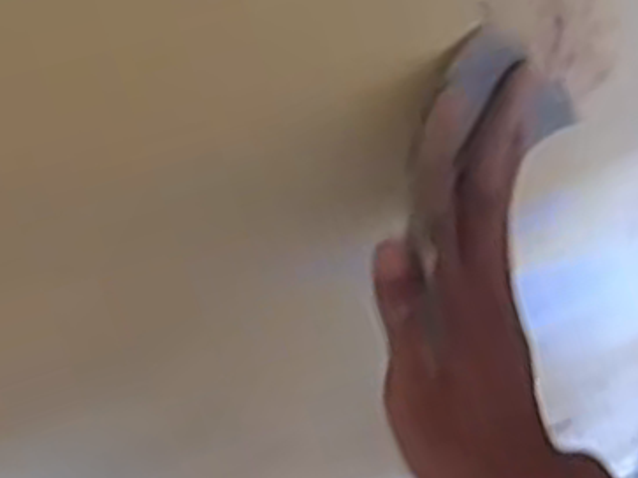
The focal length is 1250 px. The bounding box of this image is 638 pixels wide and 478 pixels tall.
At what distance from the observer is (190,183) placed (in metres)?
0.81

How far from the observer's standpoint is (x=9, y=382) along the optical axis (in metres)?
0.84

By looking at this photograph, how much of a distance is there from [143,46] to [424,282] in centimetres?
33.9

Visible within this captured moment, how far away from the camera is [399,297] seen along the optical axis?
51.3 cm

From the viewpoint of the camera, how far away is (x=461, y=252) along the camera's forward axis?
52.4cm

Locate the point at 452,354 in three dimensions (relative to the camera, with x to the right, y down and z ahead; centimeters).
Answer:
(5.5, 4.7, 51.4)

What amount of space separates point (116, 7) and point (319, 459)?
345mm

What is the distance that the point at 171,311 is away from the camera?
0.84 meters

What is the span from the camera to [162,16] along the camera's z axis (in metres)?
0.78

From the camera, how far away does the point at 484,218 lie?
533mm

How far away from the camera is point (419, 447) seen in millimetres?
520

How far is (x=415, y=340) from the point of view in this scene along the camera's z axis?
513 millimetres

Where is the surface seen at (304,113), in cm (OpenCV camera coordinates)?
(-0.7, -7.7, 79.5)

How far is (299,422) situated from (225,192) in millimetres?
179

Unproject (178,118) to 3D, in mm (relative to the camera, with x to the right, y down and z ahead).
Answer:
(-83, -72, 803)
